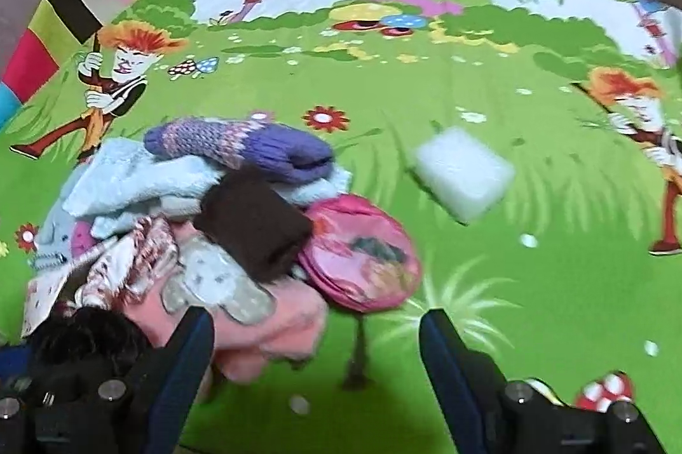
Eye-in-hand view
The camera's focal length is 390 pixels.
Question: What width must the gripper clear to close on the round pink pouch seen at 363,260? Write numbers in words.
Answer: eight centimetres

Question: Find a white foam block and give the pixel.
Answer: 464,174

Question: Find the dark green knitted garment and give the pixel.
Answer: can't see any dark green knitted garment

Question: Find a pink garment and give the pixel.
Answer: 272,329

